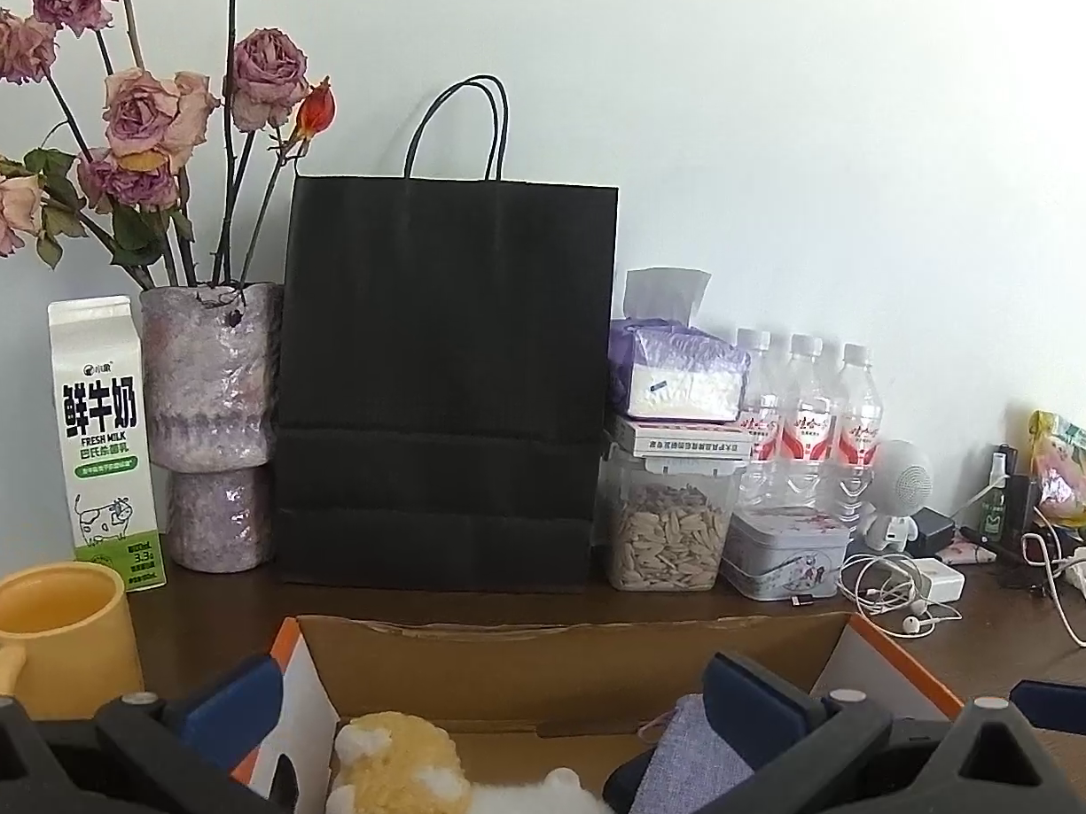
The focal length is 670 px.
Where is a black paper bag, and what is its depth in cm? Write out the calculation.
Pixel: (441, 397)
Opposite edges: (283, 322), (605, 341)
Span in the image = sqrt((605 - 283)**2 + (341 - 322)**2) = 323 px
Actual span ~ 24.7 cm
Distance = focal length * actual span / span in the image = 670 * 24.7 / 323 = 51.2 cm
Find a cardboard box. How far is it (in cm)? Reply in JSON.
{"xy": [530, 701], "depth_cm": 35.3}
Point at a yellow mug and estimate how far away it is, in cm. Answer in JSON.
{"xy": [62, 669], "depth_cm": 28.0}
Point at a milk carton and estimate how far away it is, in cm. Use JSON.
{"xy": [97, 360], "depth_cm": 42.0}
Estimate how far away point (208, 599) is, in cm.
48.9
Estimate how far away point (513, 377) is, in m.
0.499
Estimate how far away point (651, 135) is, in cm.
55.1
